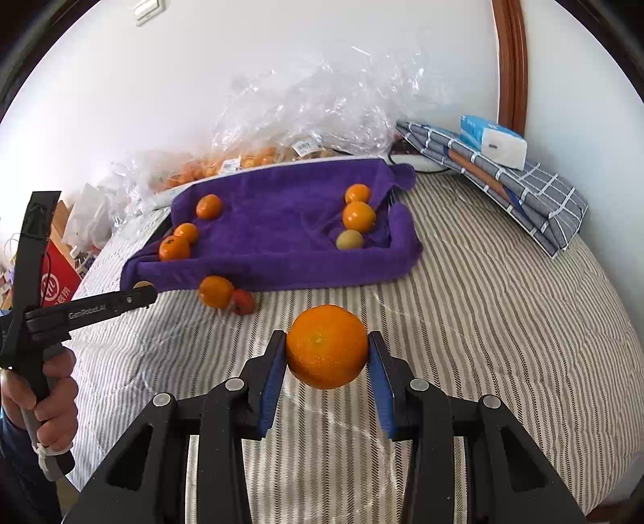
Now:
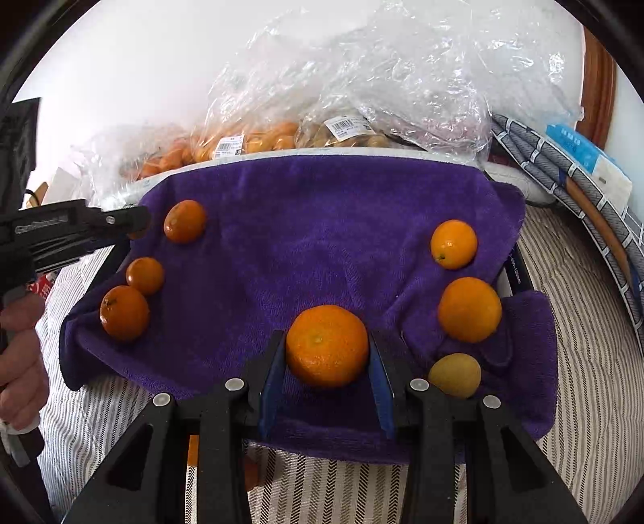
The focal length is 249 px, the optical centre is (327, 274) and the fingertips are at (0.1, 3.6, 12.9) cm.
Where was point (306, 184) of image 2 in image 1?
[282, 181]
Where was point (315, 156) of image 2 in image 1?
[285, 166]
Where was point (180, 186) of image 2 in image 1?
[201, 190]
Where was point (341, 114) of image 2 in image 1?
[302, 140]
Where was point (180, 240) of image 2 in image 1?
[206, 216]
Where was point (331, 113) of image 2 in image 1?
[296, 140]
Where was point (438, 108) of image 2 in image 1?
[360, 126]
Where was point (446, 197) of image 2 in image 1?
[360, 177]
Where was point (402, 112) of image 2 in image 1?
[338, 133]
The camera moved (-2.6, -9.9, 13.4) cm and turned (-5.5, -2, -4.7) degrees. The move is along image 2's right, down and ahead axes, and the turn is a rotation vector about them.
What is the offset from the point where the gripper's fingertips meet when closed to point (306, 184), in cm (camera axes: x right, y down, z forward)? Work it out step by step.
Same point in image 1: (282, 181)
Lens distortion: too large to triangulate
Depth by eye ≈ 20.8 cm
Right of the camera ≈ -1.8 cm
Down from the camera ≈ -7.9 cm
Offset = (right, down, depth) − fingertips = (-1.8, -7.9, 20.8) − (0.1, 3.6, 12.9) = (-1.9, -11.5, 7.9) cm
Between the fingers? no
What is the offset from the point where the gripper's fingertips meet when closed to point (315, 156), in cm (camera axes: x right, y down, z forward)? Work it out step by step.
Same point in image 1: (285, 166)
Lens distortion: too large to triangulate
Depth by eye ≈ 20.3 cm
Right of the camera ≈ -1.0 cm
Down from the camera ≈ -10.4 cm
Offset = (right, down, depth) − fingertips = (-1.0, -10.4, 20.3) − (0.1, 3.6, 12.9) = (-1.1, -14.0, 7.4) cm
Between the fingers? no
